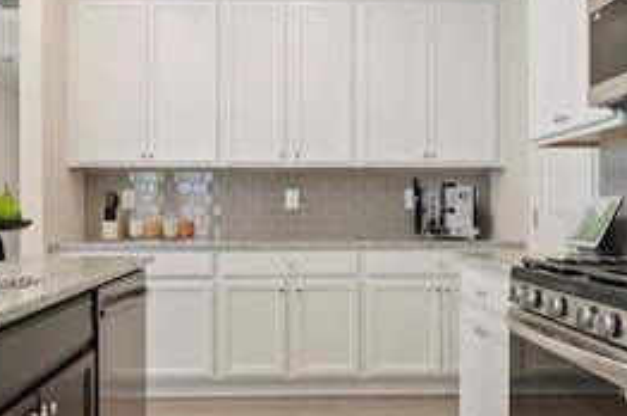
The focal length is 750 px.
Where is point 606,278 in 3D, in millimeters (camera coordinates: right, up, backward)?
(689, -166, -1759)

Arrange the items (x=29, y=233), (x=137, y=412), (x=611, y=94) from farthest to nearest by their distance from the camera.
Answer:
(x=29, y=233) → (x=137, y=412) → (x=611, y=94)

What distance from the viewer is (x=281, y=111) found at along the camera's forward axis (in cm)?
460

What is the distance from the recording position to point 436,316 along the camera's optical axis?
4392mm

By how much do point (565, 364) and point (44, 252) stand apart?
10.3 feet

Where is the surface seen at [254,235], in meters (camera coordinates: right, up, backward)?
(-0.39, -0.18, -4.94)

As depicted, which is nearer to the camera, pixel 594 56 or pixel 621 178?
pixel 594 56

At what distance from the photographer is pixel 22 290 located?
1.91 m

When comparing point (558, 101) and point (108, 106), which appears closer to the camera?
point (558, 101)

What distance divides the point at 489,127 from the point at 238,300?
188cm

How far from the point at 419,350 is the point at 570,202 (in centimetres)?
134

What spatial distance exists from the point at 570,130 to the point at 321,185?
229 centimetres

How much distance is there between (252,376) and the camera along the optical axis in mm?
4365

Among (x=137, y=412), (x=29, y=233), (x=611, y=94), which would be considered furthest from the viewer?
(x=29, y=233)

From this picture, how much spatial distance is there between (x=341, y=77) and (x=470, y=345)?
2041 millimetres

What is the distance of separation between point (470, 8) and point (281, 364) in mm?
2477

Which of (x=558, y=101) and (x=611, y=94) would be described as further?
(x=558, y=101)

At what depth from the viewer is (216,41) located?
4.57m

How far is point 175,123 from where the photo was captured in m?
4.57

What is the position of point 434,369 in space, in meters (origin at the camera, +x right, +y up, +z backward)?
(0.71, -0.95, -4.37)

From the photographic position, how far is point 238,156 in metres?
4.60

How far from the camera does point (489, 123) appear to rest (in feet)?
15.3

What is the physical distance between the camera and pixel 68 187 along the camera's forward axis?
178 inches
